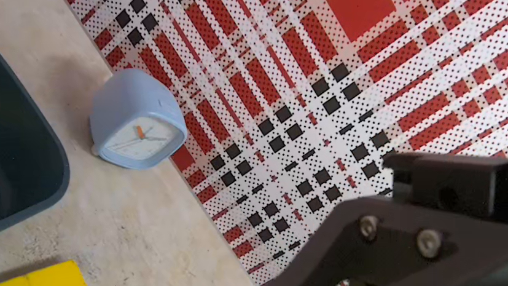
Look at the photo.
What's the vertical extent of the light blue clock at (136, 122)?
9.8 centimeters

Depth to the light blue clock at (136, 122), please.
46.0 centimeters

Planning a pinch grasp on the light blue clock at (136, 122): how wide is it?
10.2 centimeters

